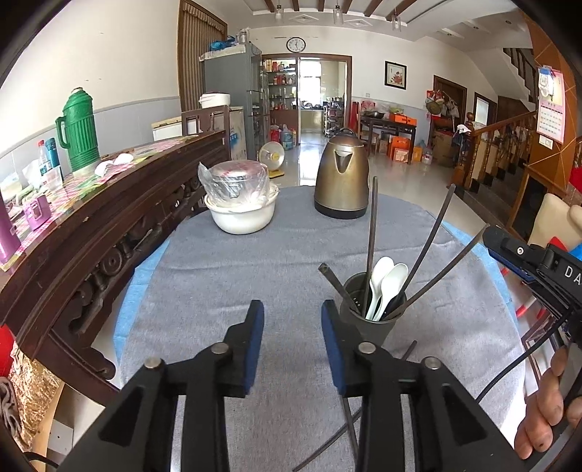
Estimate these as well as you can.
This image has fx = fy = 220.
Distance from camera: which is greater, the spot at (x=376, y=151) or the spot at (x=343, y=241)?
That's the spot at (x=376, y=151).
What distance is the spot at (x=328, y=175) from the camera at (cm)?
55 centimetres from the camera.
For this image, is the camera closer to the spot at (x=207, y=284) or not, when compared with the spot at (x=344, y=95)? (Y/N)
Y
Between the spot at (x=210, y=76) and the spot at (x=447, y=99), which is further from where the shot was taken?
The spot at (x=447, y=99) is the farther one.
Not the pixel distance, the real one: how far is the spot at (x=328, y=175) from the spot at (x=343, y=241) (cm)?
I get 18 centimetres.
